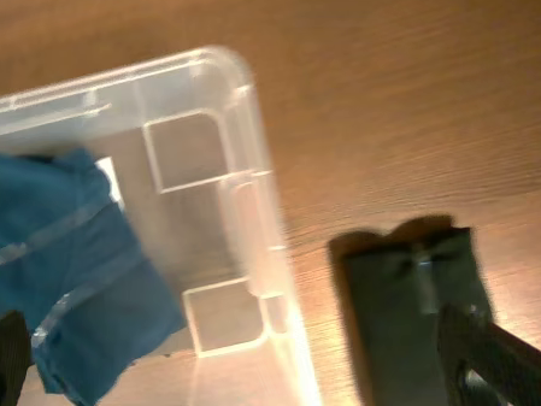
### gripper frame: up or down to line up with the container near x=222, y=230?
down

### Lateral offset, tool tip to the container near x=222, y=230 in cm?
0.6 right

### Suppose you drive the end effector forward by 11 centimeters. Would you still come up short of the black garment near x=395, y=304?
yes

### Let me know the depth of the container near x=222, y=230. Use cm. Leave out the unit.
39.9

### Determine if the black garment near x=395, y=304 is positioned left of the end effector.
no

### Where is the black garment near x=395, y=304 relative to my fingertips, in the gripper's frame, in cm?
17.8 right, 19.4 down, 23.3 forward

